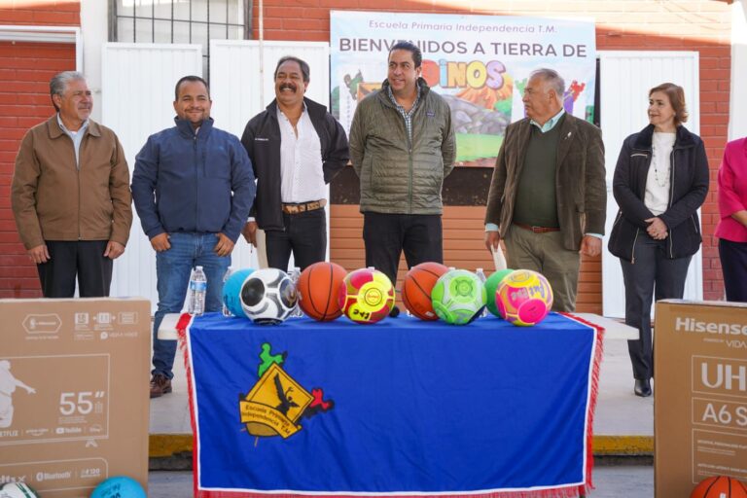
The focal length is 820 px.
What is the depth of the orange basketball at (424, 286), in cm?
361.9
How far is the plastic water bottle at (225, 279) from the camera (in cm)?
379.7
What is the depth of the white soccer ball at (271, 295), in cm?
341.8
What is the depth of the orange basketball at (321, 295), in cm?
353.3
